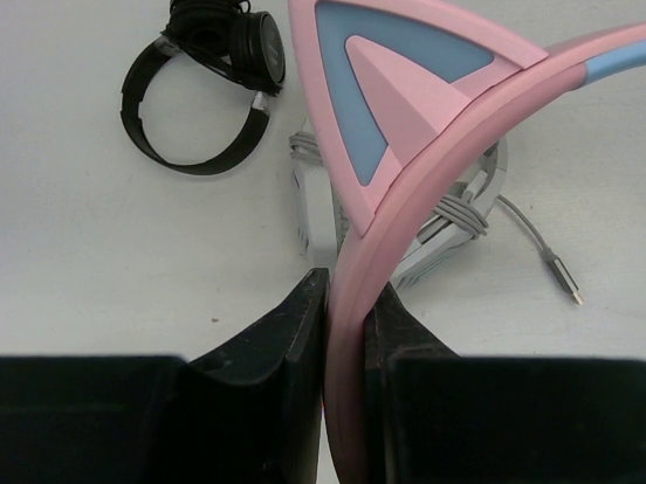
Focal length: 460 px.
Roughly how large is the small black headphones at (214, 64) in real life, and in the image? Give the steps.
Physical size ≈ 18.9 cm
Opposite edges: (164, 165), (247, 0)
Size in the image = √((247 − 164)² + (165 − 0)²) = 185 px
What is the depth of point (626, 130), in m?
0.418
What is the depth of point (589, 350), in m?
0.405
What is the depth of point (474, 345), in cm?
41.6
